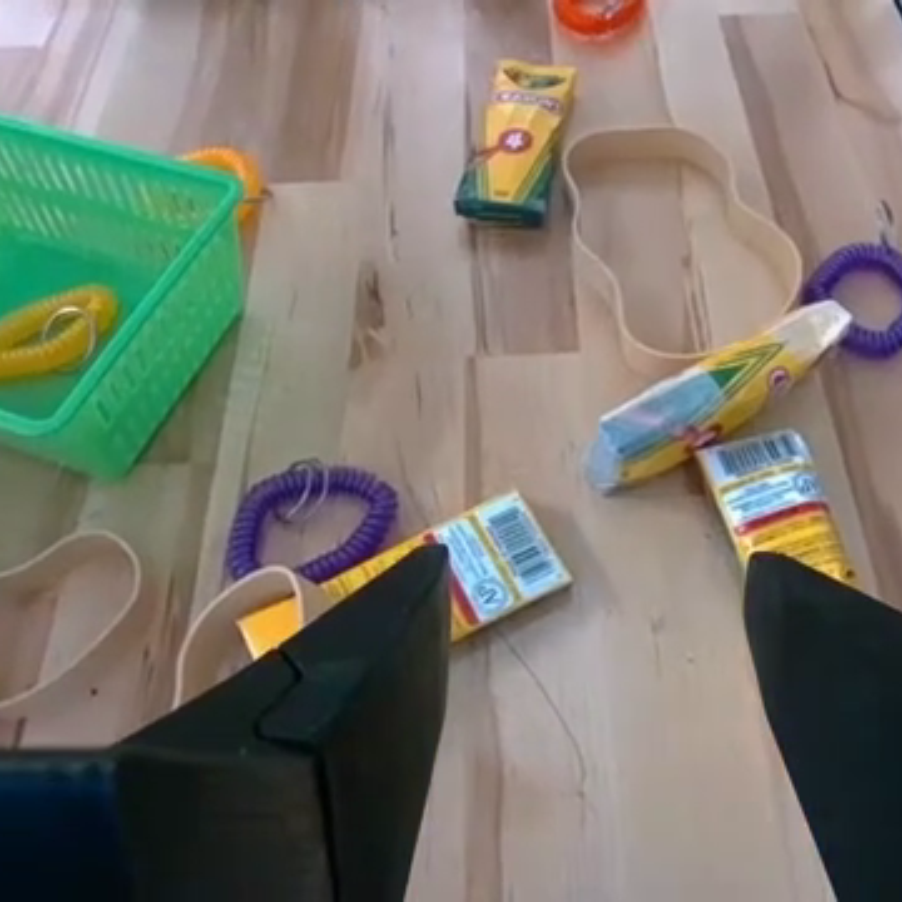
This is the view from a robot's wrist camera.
Moving the yellow crayon pack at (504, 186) toward the yellow coil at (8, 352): is that a move to the left or to the right in this view? -> left
The yellow coil remains still. In the picture, must the yellow crayon pack travel down or up to get to it? -> down
In this gripper camera view, is the yellow crayon pack too wide to fit between fingers that open to 0.62 inches? Reply YES or NO. -> YES
